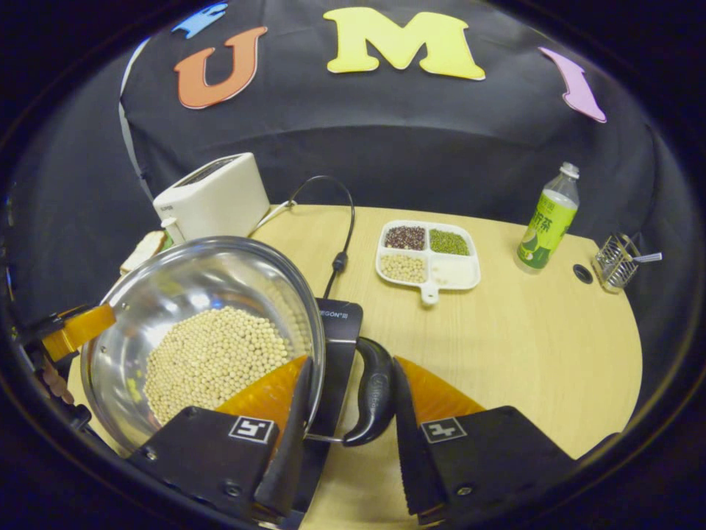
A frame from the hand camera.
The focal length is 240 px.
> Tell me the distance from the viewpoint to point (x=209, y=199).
Roughly 11.6 in.
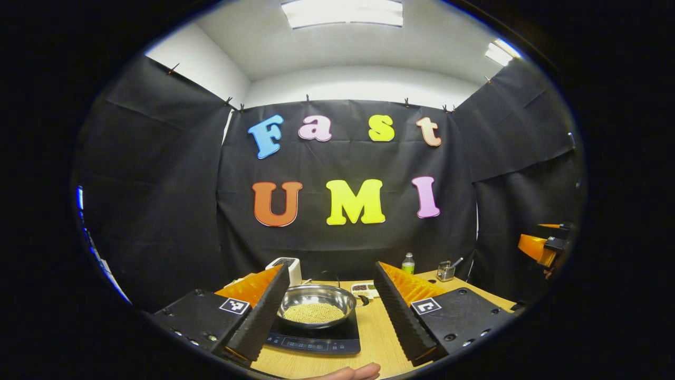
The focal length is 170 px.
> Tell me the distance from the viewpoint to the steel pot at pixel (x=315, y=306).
Roughly 17.7 in.
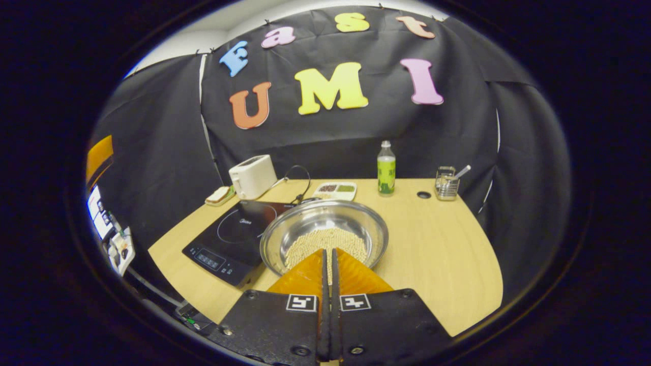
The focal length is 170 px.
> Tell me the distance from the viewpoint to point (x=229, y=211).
Roughly 18.7 in.
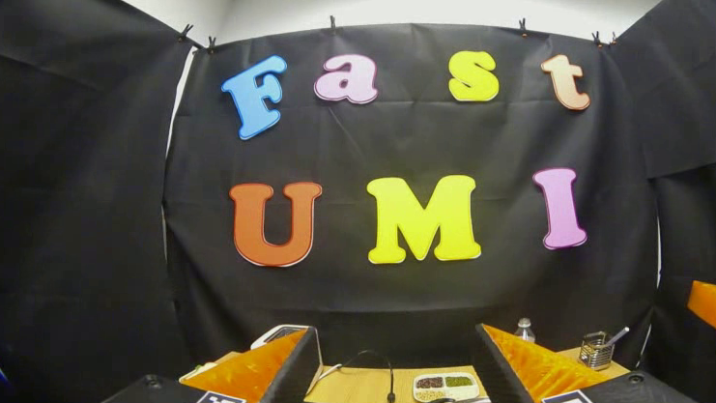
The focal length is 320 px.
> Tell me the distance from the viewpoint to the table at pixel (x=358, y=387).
Roughly 26.0 in.
